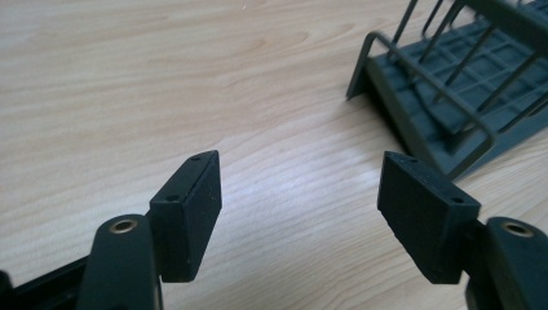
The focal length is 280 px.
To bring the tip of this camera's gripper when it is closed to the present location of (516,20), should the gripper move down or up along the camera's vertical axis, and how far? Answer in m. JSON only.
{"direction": "up", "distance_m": 0.058}

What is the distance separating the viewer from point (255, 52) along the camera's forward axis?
0.241 m

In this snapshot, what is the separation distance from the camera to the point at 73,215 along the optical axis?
0.157 m

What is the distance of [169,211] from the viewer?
6.7cm

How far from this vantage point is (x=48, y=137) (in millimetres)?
182

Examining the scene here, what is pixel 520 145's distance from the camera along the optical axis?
0.665 feet

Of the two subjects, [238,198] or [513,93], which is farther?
[513,93]

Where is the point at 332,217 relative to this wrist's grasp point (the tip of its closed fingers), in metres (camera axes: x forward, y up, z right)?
(0.055, -0.030, 0.026)

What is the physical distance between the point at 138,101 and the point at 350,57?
0.583ft

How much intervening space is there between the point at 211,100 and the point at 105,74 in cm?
8.7

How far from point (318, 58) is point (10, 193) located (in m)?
0.233

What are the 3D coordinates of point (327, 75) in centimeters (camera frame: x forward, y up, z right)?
(23.2, 6.6, 4.4)

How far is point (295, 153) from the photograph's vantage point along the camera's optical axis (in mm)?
190

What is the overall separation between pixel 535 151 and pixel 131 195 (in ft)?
0.907

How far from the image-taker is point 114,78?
0.704 feet

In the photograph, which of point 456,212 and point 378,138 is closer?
point 456,212

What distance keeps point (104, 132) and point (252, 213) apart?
115 millimetres

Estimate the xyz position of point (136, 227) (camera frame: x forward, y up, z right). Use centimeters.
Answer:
(6.3, -1.6, -3.1)

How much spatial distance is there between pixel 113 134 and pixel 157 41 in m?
0.100

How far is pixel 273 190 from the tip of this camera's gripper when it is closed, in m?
0.064

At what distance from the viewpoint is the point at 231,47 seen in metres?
0.243

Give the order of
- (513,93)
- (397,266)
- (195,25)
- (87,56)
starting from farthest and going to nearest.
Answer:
(195,25) → (87,56) → (513,93) → (397,266)

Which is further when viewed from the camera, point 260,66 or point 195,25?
point 195,25

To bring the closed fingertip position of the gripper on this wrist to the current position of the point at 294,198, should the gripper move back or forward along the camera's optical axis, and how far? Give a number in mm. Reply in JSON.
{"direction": "forward", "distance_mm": 60}

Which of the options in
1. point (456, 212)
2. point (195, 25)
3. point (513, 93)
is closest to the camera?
point (456, 212)

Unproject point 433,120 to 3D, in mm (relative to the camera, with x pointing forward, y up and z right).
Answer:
(175, 22, 100)

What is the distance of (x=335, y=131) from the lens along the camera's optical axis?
0.664 ft
